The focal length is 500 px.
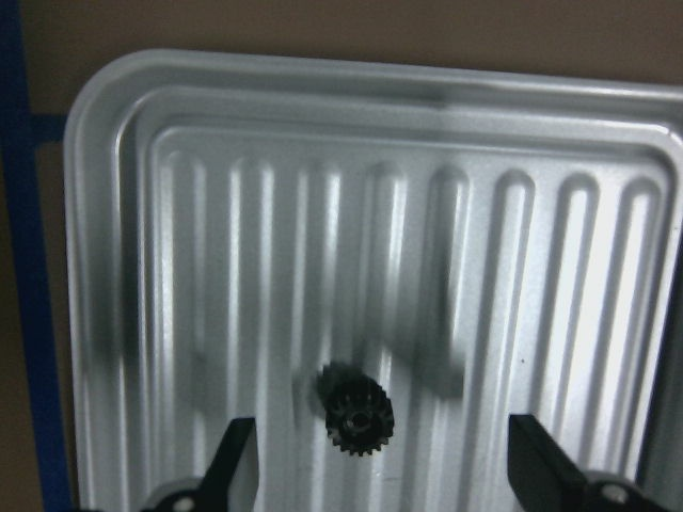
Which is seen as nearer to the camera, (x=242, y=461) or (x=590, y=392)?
(x=242, y=461)

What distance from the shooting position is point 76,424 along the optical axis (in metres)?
0.163

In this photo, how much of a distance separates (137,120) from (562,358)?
0.154 metres

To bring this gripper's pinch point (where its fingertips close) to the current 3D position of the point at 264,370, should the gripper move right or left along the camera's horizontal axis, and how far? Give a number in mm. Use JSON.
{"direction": "left", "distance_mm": 38}

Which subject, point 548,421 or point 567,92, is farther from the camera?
point 548,421

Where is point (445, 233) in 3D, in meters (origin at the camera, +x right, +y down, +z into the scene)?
(0.032, -0.007, 0.156)

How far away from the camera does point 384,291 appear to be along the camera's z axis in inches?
6.26

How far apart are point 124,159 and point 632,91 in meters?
0.152

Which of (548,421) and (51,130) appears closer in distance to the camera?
(51,130)

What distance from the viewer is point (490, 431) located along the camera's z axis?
6.69 inches

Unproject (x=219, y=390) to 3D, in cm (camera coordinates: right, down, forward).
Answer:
(-4.1, 4.4, 16.3)

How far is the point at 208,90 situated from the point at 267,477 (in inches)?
5.01

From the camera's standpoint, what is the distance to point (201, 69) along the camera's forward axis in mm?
135

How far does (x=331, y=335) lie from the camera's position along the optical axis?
0.161 m

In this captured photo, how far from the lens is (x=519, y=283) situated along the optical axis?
0.160 m

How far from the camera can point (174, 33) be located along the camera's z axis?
14.3 centimetres

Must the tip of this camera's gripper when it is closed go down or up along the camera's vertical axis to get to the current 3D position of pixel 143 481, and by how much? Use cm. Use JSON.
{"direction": "down", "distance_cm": 1.9}

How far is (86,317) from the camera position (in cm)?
15.0

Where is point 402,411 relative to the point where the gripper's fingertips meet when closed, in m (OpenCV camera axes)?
(0.008, -0.005, 0.007)

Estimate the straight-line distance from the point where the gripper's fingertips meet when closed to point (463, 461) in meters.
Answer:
0.035

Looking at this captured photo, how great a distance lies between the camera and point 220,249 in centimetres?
15.4

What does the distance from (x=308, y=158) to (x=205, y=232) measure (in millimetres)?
39

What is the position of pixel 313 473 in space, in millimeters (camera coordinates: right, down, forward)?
(-10, 75, 170)

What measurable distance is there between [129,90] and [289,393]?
10.4 cm
